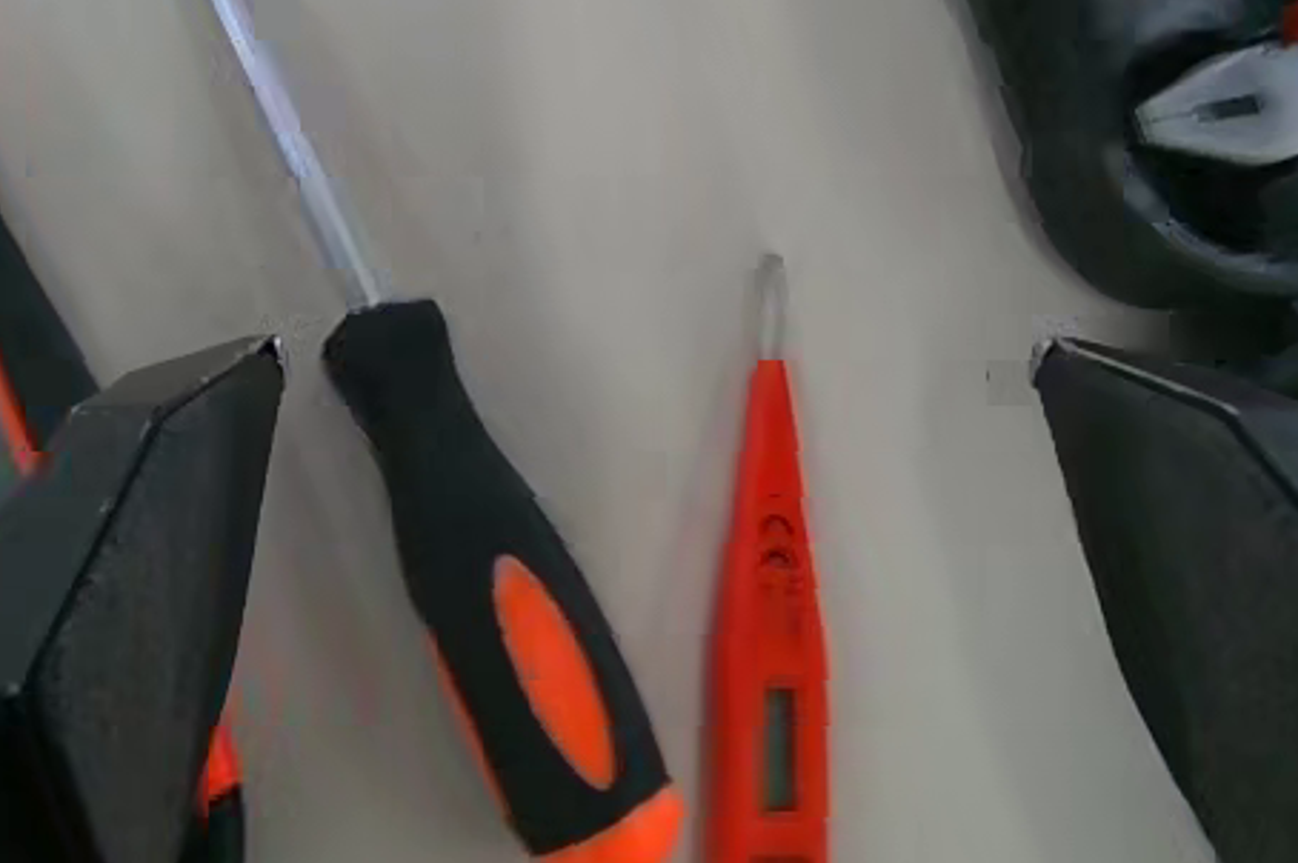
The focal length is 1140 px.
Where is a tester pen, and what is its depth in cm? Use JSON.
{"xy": [761, 632], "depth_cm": 17.5}
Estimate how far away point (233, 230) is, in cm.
17.7
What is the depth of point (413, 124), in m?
0.191
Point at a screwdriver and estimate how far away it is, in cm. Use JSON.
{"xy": [418, 432], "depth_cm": 16.6}
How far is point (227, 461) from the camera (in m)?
0.089
